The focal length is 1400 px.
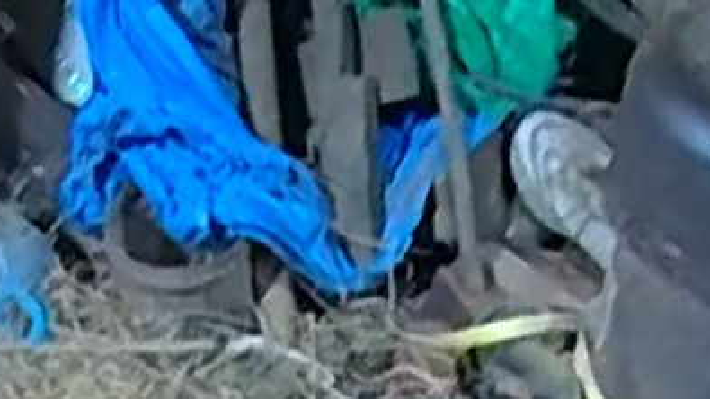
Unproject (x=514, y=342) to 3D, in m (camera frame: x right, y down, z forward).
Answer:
(0.061, 0.054, 0.531)

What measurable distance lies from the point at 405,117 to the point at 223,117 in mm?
192

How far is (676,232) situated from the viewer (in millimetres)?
426

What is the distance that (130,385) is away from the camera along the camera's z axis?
4.087ft

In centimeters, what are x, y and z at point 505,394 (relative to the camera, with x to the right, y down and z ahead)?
(5.6, 7.3, 52.1)

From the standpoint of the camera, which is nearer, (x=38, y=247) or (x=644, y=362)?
(x=644, y=362)

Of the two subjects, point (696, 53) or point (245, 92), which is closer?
point (696, 53)

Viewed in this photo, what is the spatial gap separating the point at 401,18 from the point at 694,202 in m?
1.043

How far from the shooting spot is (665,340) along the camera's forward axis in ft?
1.479

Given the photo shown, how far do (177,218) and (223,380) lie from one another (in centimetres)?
16.8

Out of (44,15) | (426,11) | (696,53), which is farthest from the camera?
(44,15)

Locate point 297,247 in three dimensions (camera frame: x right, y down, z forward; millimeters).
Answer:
(-58, 48, 1399)

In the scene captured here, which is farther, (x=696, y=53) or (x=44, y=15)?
(x=44, y=15)

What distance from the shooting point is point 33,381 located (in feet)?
4.099

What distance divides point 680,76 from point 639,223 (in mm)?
47

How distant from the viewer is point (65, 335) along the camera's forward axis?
1.351 m

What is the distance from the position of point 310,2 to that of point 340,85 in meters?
0.102

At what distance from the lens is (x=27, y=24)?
5.352 ft

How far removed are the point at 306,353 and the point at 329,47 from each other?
12.48 inches

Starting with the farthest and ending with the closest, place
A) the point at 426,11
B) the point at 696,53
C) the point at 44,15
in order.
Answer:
the point at 44,15
the point at 426,11
the point at 696,53

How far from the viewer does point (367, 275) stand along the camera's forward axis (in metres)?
1.417

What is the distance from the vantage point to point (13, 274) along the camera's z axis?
55.57 inches

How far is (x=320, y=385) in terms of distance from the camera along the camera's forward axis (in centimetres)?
135.2
